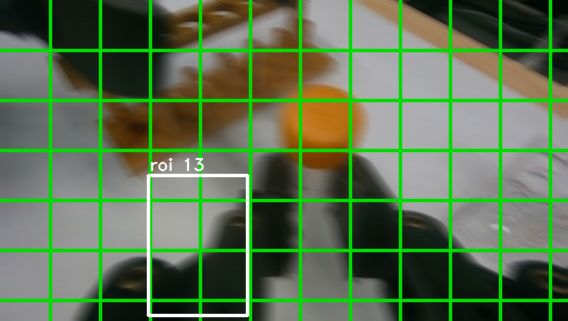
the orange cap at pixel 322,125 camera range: 5.9 cm.
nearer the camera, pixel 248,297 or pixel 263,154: Pixel 248,297.
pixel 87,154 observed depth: 26.1 cm.
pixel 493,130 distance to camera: 30.1 cm.
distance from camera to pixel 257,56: 25.6 cm.
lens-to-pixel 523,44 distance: 147.9 cm.
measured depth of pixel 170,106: 27.8 cm.
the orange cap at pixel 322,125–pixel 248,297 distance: 3.5 cm.
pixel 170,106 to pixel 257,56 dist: 9.7 cm.
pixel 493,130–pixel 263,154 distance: 24.1 cm.
